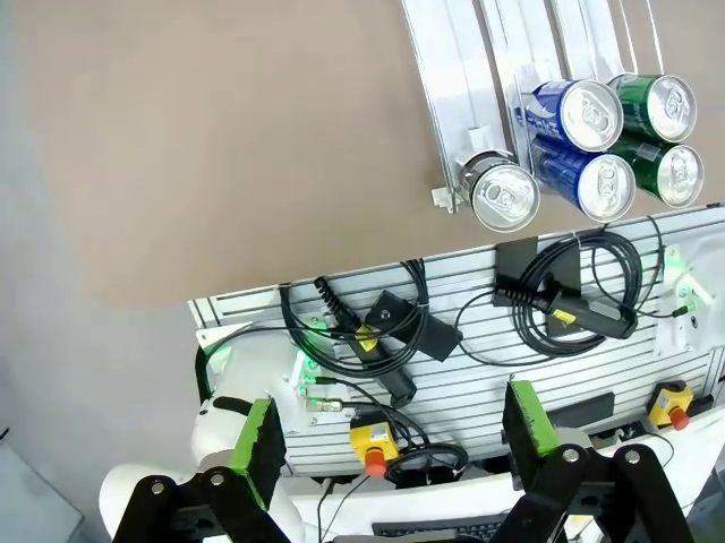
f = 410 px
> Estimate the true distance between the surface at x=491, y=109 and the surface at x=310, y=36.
192 millimeters
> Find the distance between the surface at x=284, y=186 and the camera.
427 millimeters
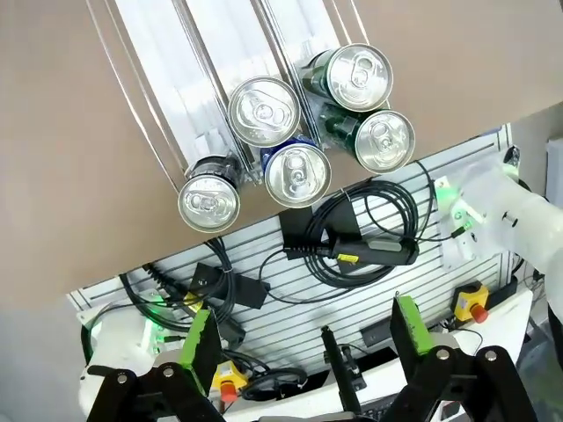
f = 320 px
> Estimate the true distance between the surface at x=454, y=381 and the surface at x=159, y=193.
368 millimeters
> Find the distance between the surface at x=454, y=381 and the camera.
94 millimeters
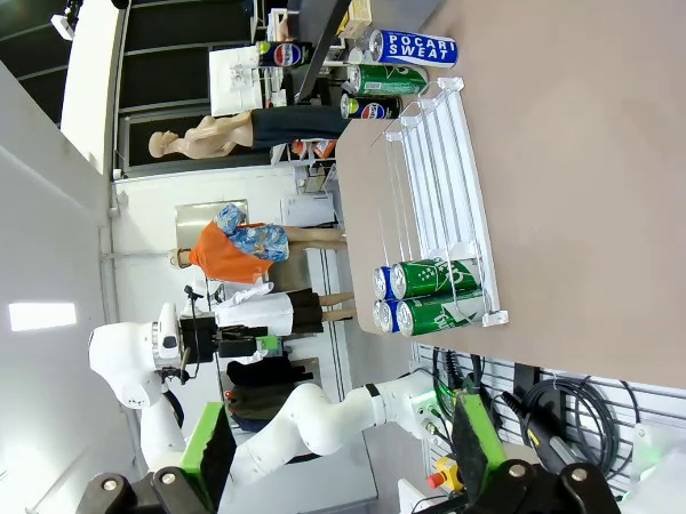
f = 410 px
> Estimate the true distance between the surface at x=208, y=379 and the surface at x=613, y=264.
4351 millimeters
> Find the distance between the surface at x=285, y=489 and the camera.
4513 millimeters
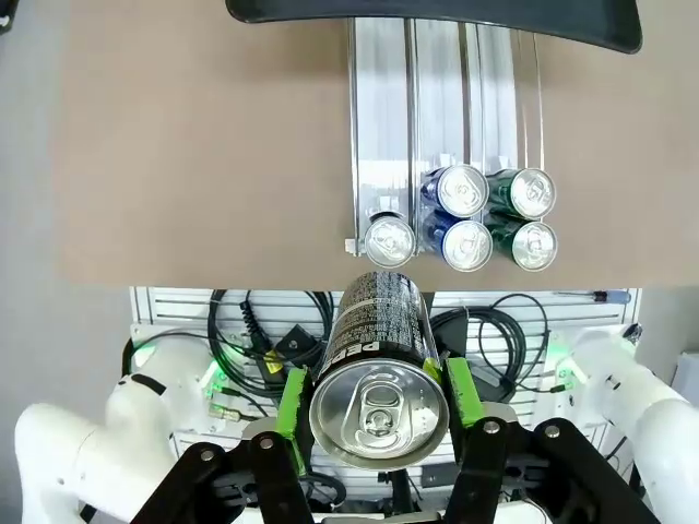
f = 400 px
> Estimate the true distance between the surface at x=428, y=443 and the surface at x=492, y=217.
368 millimeters
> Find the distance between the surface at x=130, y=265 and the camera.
544 millimeters
